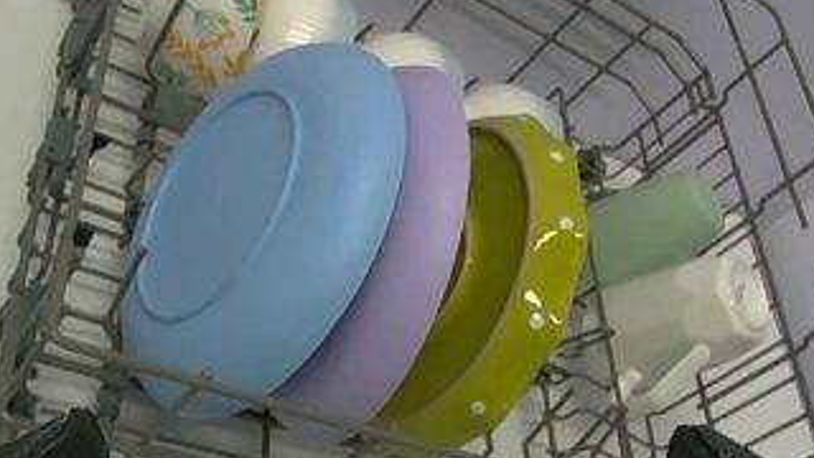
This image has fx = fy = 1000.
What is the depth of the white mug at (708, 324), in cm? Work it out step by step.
Physical size ≈ 11.0 cm
Edge pixels: (614, 355), (769, 305)
Size in the image = √((769 − 614)² + (355 − 305)²) = 163 px
Distance from the camera = focal length × physical size / size in the image = 1000 × 11.0 / 163 = 67.5 cm
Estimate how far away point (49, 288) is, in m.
0.422
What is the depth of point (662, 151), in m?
0.857
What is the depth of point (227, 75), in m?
0.574
